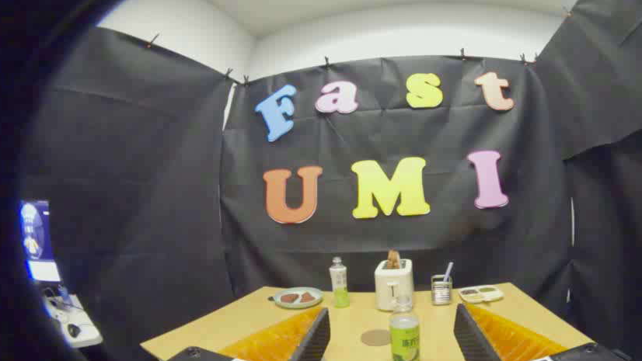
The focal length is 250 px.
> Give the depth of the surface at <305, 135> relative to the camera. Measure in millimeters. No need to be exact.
1310 millimetres
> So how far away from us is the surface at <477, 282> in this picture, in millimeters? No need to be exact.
844 millimetres
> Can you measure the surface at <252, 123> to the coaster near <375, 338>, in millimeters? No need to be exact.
1406 millimetres
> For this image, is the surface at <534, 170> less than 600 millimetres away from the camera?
no
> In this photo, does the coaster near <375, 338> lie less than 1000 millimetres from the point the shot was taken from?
yes
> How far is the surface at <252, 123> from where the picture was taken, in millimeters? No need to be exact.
1478 millimetres
